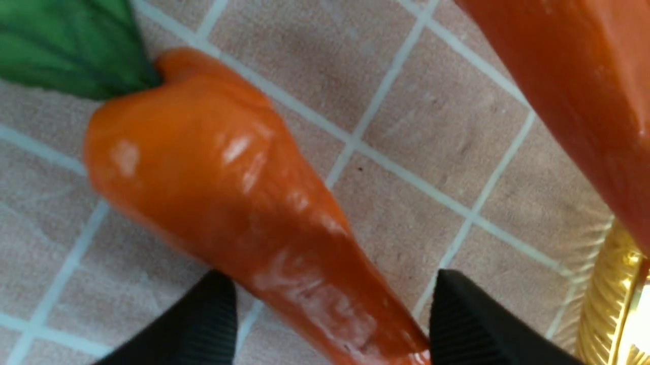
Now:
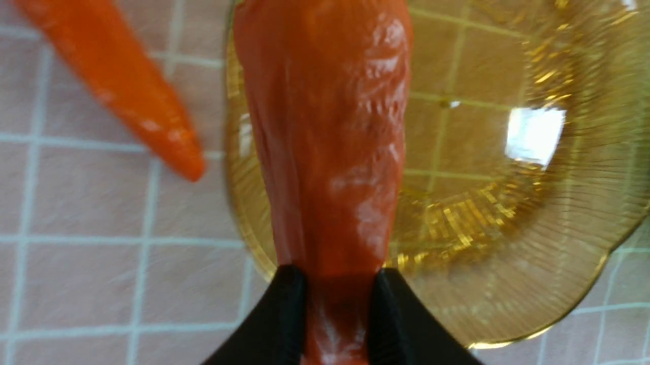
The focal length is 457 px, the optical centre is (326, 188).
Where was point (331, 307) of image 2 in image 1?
moved
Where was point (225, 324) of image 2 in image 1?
out of view
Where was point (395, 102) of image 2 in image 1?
moved
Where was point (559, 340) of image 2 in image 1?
out of view
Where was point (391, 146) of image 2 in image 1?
moved
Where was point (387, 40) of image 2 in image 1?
moved
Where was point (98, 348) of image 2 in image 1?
out of view
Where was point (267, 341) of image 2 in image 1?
on the gripper
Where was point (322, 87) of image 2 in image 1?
moved
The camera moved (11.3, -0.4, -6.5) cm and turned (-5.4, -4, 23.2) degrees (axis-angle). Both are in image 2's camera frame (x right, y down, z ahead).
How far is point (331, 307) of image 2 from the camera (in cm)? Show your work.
In image 1: it moved, so can't triangulate
Estimated depth ≈ 10.1 cm
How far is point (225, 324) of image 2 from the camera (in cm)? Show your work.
In image 1: out of view, so can't triangulate
Estimated depth ≈ 22.3 cm
